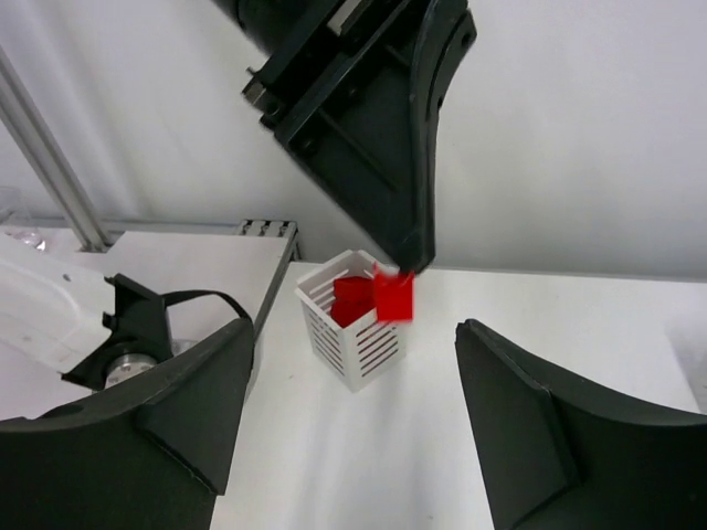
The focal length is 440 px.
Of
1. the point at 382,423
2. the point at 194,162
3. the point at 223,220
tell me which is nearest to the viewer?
the point at 382,423

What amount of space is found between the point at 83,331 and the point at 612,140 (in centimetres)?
58.8

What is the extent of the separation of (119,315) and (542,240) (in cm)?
55.3

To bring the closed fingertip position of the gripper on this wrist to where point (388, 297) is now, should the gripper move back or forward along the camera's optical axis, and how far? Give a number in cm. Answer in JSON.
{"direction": "forward", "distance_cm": 4.3}

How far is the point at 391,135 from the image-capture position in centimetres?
18.7

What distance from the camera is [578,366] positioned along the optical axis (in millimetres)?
451

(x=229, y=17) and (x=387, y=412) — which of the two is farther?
(x=387, y=412)

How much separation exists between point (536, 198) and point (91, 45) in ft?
2.05

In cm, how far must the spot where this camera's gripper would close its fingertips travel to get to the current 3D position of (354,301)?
28.8

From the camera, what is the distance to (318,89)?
0.18m

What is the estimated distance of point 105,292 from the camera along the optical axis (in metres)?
0.33

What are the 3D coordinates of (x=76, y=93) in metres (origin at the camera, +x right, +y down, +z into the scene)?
(-0.403, -0.251, 0.608)

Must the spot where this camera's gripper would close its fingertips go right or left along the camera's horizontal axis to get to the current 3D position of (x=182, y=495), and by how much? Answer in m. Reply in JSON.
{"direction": "left", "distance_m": 0.035}

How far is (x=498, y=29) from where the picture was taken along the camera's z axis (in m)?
0.47

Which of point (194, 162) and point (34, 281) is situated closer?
point (34, 281)

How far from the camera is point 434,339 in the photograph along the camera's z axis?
491mm

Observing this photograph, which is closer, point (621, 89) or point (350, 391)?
point (350, 391)

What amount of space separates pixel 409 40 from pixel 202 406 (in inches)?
6.40

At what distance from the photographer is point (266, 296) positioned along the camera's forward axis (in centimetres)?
55.8

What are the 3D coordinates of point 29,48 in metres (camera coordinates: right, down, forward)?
(-0.443, -0.297, 0.574)

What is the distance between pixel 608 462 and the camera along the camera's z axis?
0.198 ft

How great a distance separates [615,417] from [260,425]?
1.346 feet

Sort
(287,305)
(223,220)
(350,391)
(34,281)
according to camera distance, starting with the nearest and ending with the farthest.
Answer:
(34,281) → (350,391) → (287,305) → (223,220)

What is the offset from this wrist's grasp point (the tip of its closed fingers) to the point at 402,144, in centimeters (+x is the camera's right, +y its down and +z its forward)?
(2.0, -7.6, 3.7)

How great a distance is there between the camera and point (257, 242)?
64.1 centimetres

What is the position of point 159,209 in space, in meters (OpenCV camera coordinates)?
(-0.340, -0.103, 0.729)

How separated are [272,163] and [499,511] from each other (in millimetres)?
594
